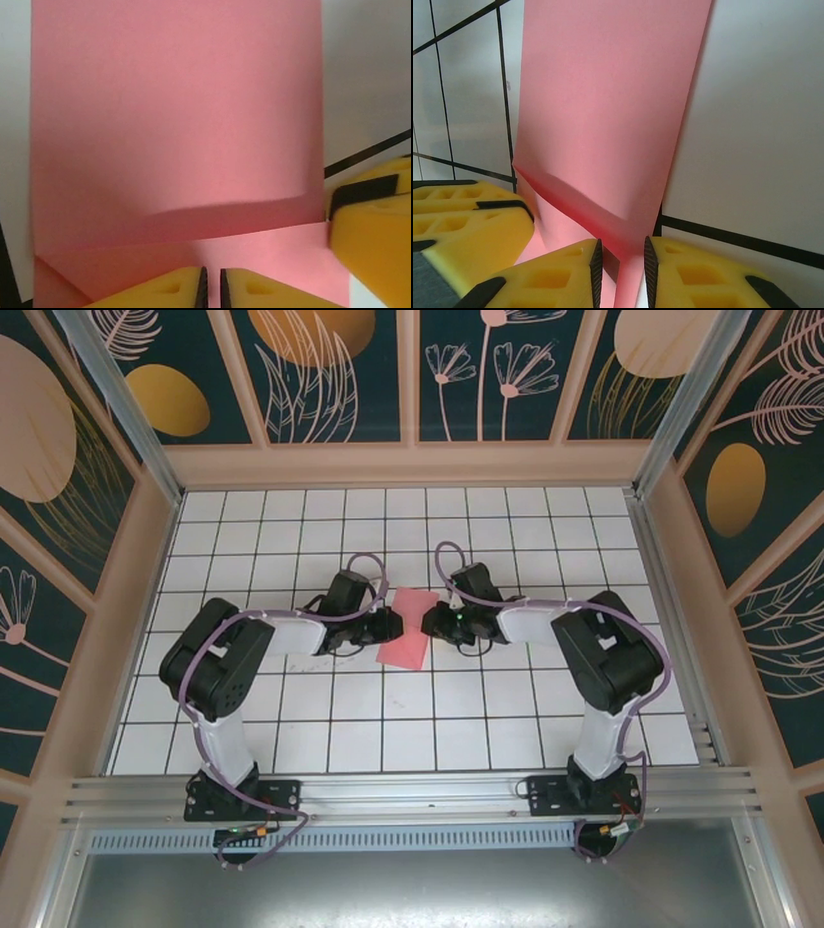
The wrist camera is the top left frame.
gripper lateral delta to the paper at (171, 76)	left 11 millimeters
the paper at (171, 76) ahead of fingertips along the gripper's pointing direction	33 millimeters
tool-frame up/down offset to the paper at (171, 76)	up 40 millimeters
